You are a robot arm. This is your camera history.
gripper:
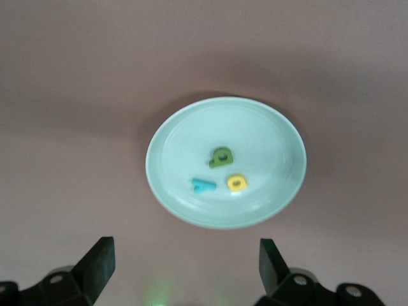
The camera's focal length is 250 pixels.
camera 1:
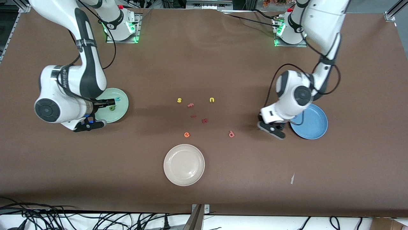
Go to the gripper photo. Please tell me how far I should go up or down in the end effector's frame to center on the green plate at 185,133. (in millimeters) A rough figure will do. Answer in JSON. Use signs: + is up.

{"up_mm": 67}

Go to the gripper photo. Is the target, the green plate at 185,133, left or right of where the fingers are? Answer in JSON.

{"result": "left"}

